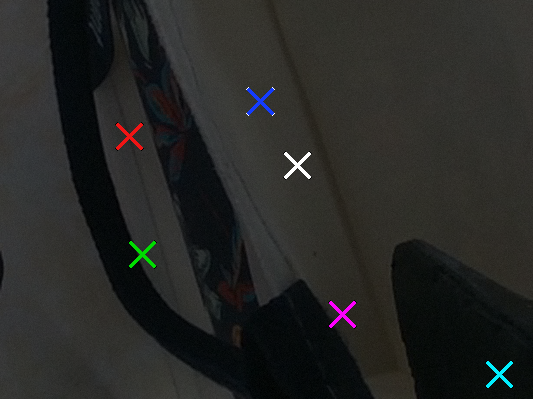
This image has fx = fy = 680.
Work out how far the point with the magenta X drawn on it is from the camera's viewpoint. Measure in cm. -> 40.0 cm
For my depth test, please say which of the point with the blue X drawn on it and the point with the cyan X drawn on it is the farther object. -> The point with the blue X drawn on it
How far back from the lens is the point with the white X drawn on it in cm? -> 40.9 cm
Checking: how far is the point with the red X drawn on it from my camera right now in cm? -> 38.1 cm
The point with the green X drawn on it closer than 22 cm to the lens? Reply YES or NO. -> NO
